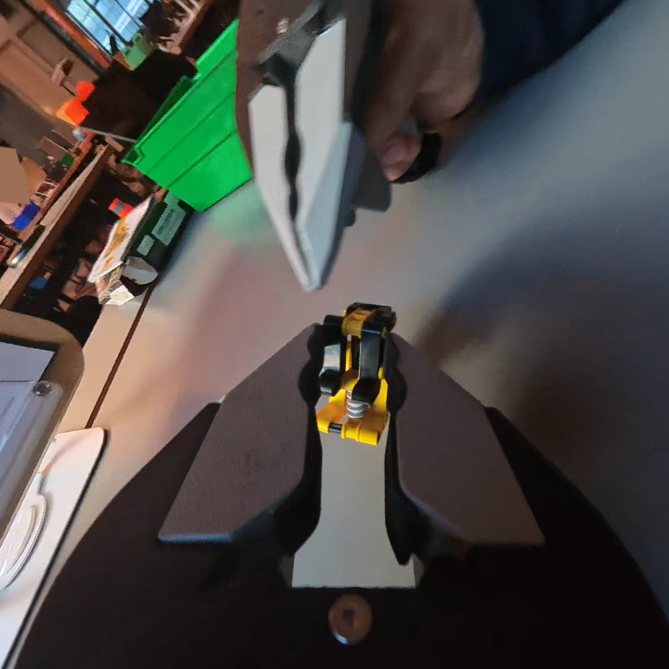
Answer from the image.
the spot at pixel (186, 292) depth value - 0.434 m
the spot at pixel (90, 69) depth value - 5.320 m
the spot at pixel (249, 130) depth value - 0.192 m
